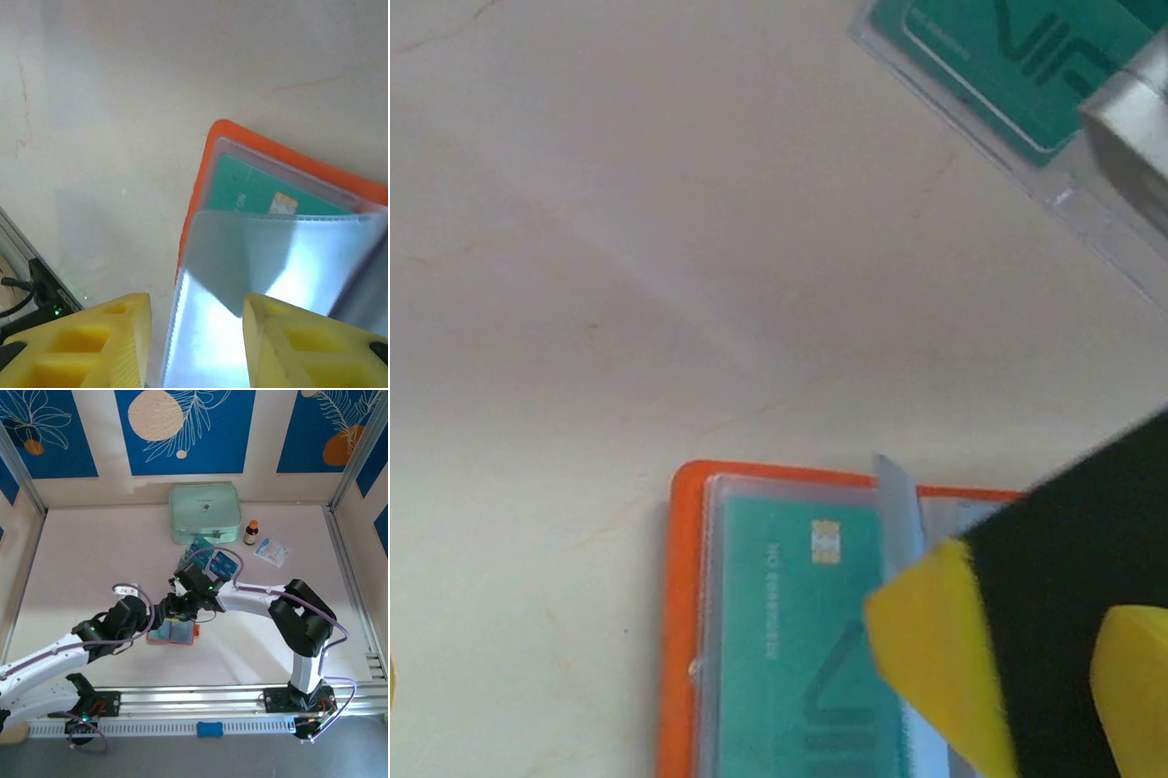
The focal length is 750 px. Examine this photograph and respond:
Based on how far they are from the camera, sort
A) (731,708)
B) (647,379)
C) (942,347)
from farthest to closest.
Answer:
(942,347)
(647,379)
(731,708)

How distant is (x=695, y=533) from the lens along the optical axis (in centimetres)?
19.5

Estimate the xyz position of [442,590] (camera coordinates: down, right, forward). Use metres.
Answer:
(0.050, -0.083, 0.179)

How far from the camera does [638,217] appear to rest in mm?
226

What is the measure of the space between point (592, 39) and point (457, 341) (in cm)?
11.5

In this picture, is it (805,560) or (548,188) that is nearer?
(805,560)

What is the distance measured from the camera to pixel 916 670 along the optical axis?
123 millimetres

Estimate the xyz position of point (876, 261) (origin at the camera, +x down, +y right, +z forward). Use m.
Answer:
(-0.042, 0.031, 0.247)

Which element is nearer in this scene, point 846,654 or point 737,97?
point 846,654

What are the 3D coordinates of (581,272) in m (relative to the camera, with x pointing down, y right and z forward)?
(-0.034, -0.058, 0.215)

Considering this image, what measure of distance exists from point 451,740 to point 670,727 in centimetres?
5.1

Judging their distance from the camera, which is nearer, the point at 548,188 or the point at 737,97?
the point at 548,188

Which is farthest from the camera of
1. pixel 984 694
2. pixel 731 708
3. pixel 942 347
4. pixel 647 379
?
pixel 942 347

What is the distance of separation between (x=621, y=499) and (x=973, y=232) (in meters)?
0.15

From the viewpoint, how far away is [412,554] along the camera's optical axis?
18.0cm

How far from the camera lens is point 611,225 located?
0.22 metres

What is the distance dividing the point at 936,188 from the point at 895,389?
0.08 m

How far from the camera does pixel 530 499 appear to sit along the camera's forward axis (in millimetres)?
192

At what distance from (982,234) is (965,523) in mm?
104

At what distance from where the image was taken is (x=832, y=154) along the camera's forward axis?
0.836ft

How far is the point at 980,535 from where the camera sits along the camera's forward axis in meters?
0.11

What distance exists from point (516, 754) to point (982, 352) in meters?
0.18

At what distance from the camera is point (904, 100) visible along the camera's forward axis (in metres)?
0.27
